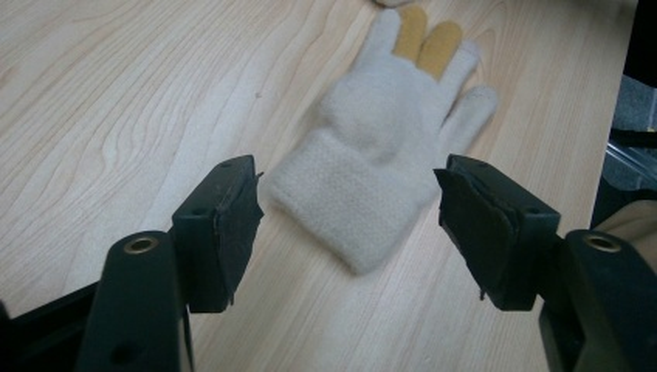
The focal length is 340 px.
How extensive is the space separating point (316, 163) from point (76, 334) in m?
0.132

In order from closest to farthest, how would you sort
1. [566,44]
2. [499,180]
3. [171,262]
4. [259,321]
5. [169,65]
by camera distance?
1. [171,262]
2. [499,180]
3. [259,321]
4. [169,65]
5. [566,44]

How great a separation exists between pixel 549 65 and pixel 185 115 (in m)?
0.281

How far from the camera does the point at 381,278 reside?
18.8cm

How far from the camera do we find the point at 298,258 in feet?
0.601

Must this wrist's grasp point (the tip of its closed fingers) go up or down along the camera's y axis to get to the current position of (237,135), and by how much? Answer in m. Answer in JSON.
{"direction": "up", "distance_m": 0.026}

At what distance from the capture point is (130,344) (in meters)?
0.051

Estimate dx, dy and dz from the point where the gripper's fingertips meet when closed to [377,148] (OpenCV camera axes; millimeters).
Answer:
(22, -17, 81)

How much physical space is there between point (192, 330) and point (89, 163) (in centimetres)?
10.6

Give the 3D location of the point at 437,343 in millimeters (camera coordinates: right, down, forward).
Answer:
(59, 85, 182)

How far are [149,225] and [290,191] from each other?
7.6 centimetres

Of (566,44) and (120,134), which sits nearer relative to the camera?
(120,134)

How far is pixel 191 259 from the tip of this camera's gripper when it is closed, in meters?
0.052

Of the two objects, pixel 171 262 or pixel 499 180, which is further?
pixel 499 180

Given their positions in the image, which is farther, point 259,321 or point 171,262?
point 259,321

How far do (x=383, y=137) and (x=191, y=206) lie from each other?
0.431ft

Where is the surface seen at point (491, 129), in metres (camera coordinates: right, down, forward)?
(0.116, -0.041, 0.239)

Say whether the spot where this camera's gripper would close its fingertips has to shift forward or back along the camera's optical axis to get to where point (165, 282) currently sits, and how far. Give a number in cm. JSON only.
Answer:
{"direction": "back", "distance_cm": 4.5}

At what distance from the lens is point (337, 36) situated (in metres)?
0.243

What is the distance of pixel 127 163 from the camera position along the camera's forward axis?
18.4 cm

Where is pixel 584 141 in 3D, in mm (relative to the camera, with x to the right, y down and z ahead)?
(194, -34, 252)

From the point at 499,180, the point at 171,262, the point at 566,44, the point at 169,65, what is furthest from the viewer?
the point at 566,44

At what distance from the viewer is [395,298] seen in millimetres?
186

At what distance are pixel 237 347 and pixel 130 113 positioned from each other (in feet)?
0.470

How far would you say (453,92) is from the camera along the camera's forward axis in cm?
23.0

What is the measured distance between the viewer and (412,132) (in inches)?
7.99

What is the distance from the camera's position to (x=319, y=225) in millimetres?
175
